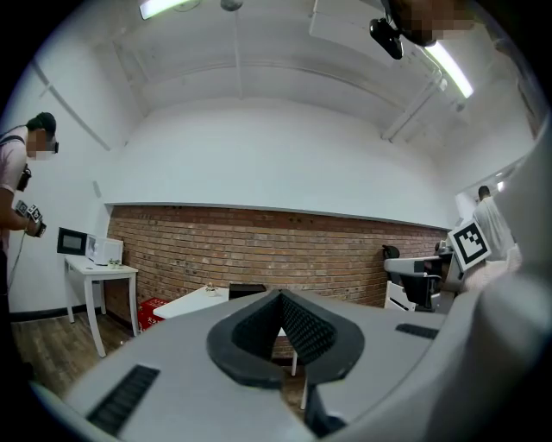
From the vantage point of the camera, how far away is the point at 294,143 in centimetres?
122.3

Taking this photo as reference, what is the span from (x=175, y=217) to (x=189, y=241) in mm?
298

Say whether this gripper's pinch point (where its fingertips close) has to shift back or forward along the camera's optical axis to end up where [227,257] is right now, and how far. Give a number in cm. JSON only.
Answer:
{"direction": "forward", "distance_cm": 92.3}

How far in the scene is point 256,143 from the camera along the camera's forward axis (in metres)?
1.181

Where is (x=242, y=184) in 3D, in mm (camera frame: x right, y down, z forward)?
(-292, -318, 1058)

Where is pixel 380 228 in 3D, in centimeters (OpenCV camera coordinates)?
(116.2, 7.4, 123.7)

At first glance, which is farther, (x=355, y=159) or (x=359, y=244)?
(x=355, y=159)

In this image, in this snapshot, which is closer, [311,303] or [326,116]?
[311,303]

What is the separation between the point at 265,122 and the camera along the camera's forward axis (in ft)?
4.190

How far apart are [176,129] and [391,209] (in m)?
2.719

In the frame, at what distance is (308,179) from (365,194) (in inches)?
24.53

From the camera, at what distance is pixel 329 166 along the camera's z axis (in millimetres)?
1193

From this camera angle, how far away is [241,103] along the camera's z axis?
1358 millimetres

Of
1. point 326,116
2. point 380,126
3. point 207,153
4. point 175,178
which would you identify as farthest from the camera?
point 380,126

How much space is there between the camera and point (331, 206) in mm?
1083

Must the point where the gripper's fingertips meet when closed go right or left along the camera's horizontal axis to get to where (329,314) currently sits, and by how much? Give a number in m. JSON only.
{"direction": "right", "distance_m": 0.020}

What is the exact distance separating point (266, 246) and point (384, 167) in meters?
1.722

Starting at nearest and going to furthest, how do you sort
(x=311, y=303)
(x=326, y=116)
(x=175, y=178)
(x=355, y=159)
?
1. (x=311, y=303)
2. (x=175, y=178)
3. (x=355, y=159)
4. (x=326, y=116)

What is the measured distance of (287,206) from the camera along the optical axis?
41.08 inches

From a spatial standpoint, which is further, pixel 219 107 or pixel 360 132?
pixel 360 132

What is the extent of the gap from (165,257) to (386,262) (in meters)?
1.488

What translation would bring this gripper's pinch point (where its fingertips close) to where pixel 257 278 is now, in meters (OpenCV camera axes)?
(-0.171, 0.413, 0.902)

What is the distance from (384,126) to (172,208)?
10.853 feet

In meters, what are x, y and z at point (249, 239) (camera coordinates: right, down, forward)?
(-0.236, 0.153, 1.091)

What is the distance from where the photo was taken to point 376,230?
48.29 inches

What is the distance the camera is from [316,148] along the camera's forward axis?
1.239m

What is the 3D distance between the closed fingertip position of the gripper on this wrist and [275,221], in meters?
1.042
